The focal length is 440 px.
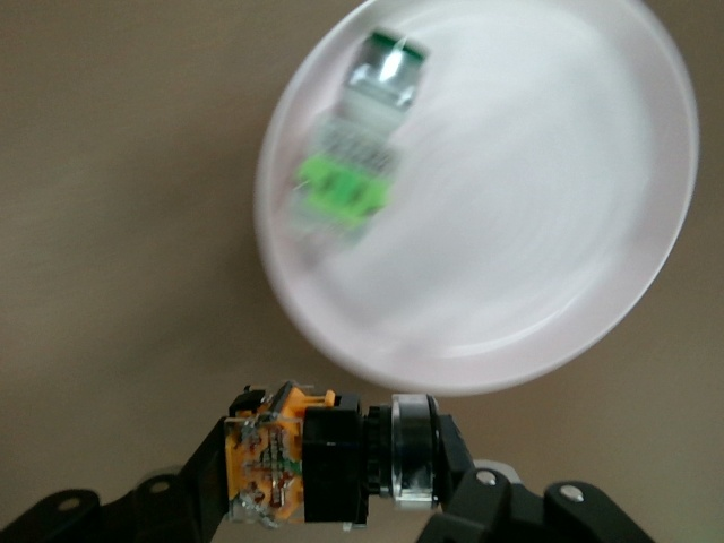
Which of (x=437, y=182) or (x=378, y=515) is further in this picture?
(x=378, y=515)

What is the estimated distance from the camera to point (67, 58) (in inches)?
6.72

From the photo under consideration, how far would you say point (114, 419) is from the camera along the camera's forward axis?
242mm

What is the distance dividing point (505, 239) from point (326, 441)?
13.2cm

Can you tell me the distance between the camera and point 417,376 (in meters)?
0.23

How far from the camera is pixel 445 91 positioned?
0.18 meters

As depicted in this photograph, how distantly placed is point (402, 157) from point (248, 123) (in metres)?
0.07

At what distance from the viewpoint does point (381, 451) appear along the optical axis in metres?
0.13

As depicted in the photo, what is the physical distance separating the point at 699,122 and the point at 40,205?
299mm

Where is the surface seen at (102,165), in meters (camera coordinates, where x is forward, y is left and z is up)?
(0.188, 0.113, 0.047)

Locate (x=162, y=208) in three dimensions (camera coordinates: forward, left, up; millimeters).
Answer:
(197, 91, 29)

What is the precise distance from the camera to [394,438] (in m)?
0.13

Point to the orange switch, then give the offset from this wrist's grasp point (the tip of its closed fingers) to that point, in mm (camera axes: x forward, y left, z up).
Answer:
[321,457], offset (-37, 2, 6)

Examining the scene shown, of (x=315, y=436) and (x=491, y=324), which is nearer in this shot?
(x=315, y=436)

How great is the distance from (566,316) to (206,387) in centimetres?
19.4

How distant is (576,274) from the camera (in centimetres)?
21.9

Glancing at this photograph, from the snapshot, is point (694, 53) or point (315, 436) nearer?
point (315, 436)

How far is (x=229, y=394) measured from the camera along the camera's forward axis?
24.0cm
